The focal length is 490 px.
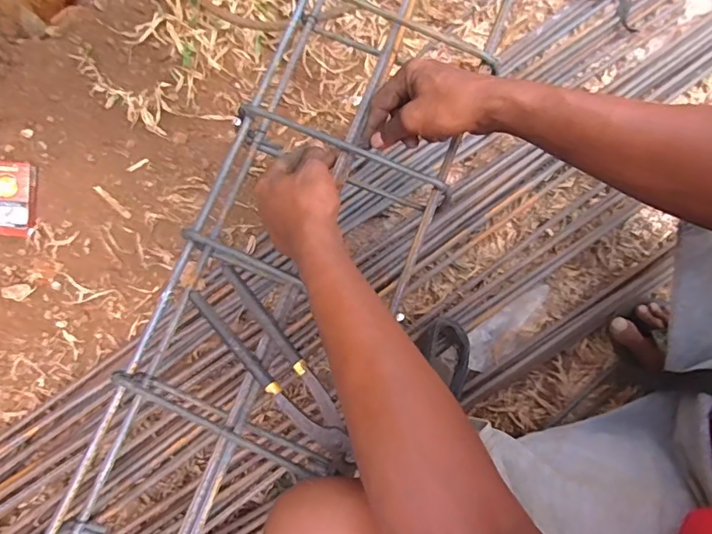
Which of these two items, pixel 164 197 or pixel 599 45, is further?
pixel 599 45

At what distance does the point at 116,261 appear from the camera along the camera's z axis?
71.1 centimetres

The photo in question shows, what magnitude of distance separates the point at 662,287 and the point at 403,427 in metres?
0.635

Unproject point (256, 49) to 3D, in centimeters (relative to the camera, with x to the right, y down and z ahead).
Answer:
(-15.4, -33.8, 78.9)

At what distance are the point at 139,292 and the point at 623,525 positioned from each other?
651 mm

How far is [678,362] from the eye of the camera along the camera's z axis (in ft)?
1.621

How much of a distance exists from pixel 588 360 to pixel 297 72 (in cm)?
64.0

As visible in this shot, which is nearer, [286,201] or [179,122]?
[286,201]

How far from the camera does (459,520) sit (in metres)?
0.227

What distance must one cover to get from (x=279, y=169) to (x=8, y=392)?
519 millimetres

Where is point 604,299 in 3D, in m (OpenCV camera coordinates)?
(0.358, 0.048, 0.696)

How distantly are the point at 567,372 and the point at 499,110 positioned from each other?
1.490 feet

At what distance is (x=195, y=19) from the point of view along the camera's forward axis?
0.745 m

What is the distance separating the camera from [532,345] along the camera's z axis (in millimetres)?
699

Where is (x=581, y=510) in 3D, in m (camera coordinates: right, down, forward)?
(0.152, 0.163, 0.317)

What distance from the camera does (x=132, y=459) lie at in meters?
0.651

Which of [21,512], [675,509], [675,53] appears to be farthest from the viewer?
[675,53]

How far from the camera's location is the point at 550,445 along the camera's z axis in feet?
1.307

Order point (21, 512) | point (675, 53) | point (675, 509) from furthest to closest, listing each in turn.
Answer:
point (675, 53), point (21, 512), point (675, 509)

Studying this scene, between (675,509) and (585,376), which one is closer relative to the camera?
(675,509)

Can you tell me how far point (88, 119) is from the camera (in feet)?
2.317

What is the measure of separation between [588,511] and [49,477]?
67.8 centimetres

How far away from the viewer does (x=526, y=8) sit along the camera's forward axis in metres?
0.910
